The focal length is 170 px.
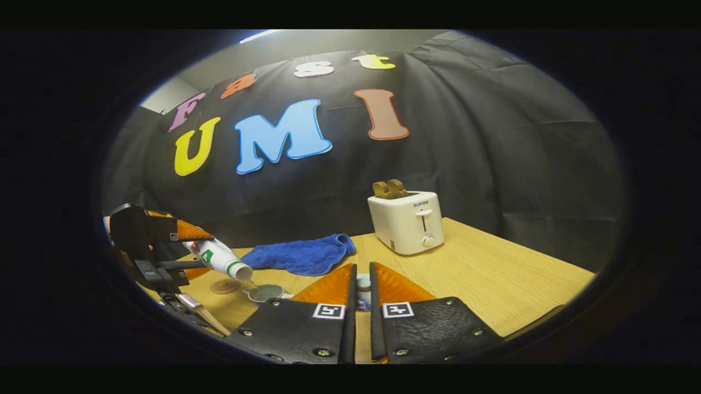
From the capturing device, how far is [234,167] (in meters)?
0.457

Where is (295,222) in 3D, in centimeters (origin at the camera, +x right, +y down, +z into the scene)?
(-18.1, 4.7, 52.1)

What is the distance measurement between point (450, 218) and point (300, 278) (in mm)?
529

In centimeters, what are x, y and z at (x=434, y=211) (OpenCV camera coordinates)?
(16.4, 0.3, 29.8)

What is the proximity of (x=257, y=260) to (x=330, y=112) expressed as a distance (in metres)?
0.547

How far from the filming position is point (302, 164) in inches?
18.52

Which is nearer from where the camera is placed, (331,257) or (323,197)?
(331,257)

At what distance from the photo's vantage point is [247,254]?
0.440 meters

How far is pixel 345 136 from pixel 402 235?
359 millimetres

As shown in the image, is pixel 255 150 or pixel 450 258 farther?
pixel 255 150

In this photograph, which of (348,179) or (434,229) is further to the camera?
(348,179)

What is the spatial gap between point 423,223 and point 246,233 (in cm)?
58.9

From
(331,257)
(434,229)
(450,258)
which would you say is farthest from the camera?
(331,257)

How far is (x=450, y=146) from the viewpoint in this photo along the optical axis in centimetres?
46.4

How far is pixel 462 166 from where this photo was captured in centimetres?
47.8

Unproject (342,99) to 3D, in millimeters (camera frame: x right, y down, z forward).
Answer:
(-27, -410, 419)

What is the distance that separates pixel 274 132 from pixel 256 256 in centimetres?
44.3

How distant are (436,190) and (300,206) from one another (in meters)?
0.451

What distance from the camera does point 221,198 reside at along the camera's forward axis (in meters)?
0.489

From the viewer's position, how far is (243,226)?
523mm

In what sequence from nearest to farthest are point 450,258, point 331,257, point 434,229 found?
point 450,258 < point 434,229 < point 331,257

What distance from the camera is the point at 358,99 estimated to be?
42.2cm

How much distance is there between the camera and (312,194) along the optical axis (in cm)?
49.8
